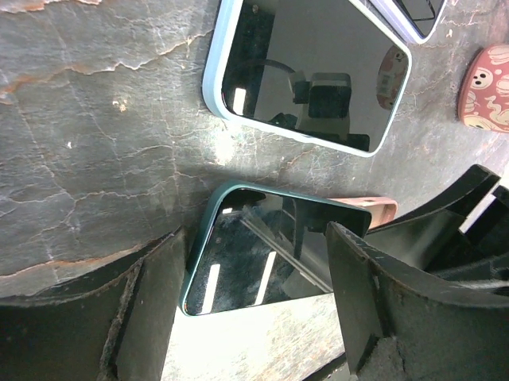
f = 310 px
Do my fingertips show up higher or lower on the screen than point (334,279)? The fingertips are higher in the camera image.
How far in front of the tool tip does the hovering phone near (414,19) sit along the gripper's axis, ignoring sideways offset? Roughly 0.13 metres ahead of the tips.
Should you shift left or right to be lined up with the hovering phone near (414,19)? I'd say right.
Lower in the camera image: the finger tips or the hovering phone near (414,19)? In the camera image, the finger tips appear lower than the hovering phone near (414,19).
